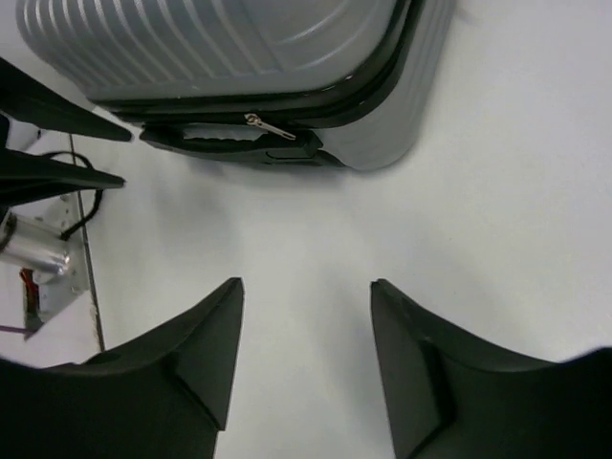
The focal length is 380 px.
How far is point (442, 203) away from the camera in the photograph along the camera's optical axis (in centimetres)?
32.1

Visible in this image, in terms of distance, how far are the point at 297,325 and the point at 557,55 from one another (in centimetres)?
32.7

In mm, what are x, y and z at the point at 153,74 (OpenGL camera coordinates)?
(-123, 123, -288)

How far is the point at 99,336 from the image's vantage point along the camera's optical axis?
0.452 metres

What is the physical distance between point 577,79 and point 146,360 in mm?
374

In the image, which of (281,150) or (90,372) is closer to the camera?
(90,372)

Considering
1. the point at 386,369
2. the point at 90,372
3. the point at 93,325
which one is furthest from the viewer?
the point at 93,325

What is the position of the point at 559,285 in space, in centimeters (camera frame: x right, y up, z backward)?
(17.3, -3.6, -26.1)

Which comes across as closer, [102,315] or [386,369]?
[386,369]

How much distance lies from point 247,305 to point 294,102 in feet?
0.674

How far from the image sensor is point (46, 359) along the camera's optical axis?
0.474m

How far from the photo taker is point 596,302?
248 mm

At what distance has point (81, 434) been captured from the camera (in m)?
0.051

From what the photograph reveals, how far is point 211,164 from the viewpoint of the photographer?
1.554 ft

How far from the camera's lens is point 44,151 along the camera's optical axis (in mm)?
687

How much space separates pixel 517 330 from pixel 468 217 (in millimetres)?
94

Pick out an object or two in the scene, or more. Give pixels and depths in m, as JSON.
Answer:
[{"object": "black handle", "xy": [229, 143], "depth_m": 0.336}]

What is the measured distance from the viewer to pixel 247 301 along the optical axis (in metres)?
0.376
